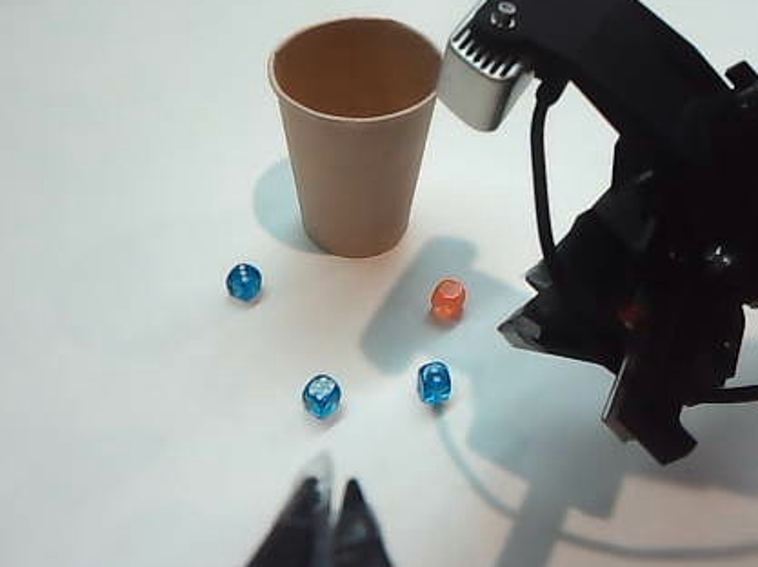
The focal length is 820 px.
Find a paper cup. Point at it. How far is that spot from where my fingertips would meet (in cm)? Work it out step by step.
Where the fingertips would meet: at (327, 513), depth ≈ 9.5 cm
Paper cup: at (353, 80), depth ≈ 38.6 cm
Ahead = object depth - fingertip depth = 38.6 - 9.5 = 29.1 cm
Right of the fingertips ≈ -1.6 cm
Down from the fingertips ≈ -8.5 cm
Straight-line distance = √(ahead² + right² + down²) = √(29.1² + (-1.6)² + (-8.5)²) = 30.4 cm
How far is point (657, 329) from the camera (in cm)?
22.0
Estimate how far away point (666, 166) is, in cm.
23.1
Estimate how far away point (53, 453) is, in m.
0.31
